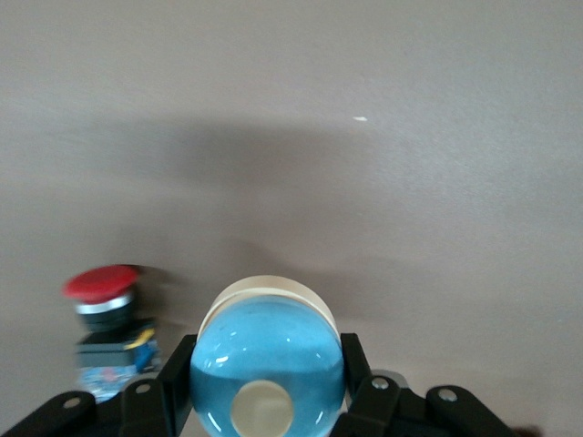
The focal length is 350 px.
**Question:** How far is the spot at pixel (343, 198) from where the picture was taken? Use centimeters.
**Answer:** Somewhere near 20.4 cm.

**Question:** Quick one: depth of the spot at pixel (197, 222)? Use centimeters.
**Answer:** Looks like 21.5 cm.

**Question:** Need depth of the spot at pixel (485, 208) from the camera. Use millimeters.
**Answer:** Maybe 197 mm.

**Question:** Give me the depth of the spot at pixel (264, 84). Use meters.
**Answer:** Roughly 0.197 m.

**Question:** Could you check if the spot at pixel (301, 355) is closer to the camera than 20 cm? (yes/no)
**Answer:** Yes.

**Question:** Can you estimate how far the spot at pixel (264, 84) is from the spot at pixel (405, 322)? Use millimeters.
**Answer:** ~163 mm

